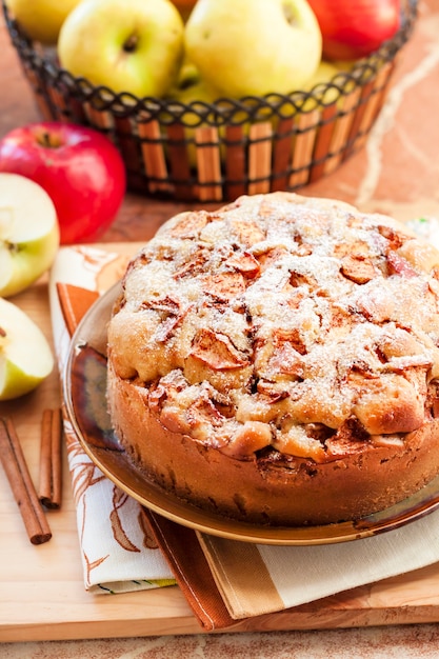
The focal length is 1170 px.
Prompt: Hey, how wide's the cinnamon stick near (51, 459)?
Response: 1.3 cm

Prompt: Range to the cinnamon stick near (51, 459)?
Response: 74.2 cm

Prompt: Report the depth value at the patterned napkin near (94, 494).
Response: 71.0 cm

